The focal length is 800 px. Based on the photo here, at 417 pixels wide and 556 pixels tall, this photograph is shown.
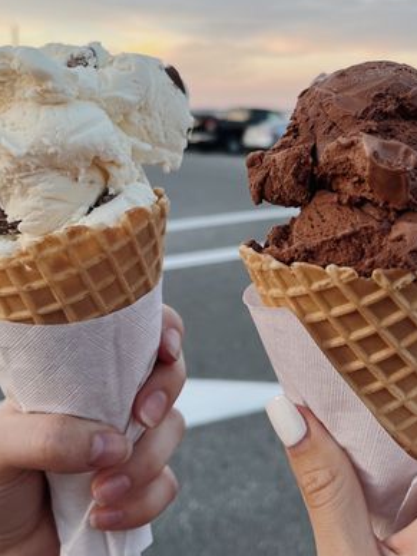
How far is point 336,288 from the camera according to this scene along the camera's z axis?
6.69ft

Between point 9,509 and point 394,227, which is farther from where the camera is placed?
point 9,509

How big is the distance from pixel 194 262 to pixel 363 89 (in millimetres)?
7283

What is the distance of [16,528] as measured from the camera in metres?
2.70

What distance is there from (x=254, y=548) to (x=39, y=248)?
231cm

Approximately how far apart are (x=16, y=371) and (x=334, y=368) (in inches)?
39.2

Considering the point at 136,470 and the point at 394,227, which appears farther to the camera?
the point at 136,470

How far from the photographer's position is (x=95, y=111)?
2416mm

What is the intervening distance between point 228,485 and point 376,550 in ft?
9.39

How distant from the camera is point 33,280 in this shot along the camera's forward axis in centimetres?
236

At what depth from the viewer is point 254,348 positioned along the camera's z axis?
21.8ft

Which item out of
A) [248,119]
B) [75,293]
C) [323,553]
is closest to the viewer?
[323,553]

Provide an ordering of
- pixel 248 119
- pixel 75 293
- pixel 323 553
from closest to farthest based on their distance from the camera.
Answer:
pixel 323 553, pixel 75 293, pixel 248 119

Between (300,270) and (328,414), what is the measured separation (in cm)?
41

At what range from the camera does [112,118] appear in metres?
2.51

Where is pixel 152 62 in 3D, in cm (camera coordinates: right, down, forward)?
(-18, -70, 257)

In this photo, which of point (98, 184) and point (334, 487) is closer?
point (334, 487)

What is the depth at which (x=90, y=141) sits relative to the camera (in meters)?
2.34

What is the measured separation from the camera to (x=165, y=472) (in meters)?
2.83

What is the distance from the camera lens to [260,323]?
2232mm

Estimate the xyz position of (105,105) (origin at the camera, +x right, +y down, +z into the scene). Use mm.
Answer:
(-322, -540, 2484)

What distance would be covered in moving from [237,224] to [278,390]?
6234 millimetres

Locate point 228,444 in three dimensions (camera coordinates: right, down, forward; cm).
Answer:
(13, 103, 501)
